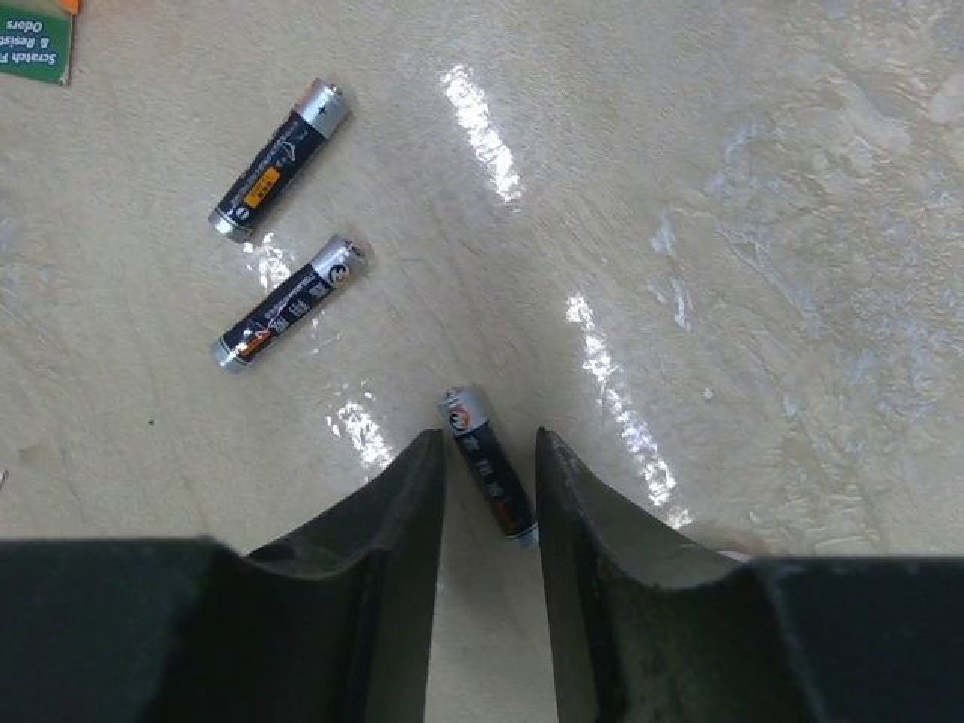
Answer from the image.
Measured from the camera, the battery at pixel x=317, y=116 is 134 mm away.
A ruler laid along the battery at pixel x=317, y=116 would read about 43 mm.
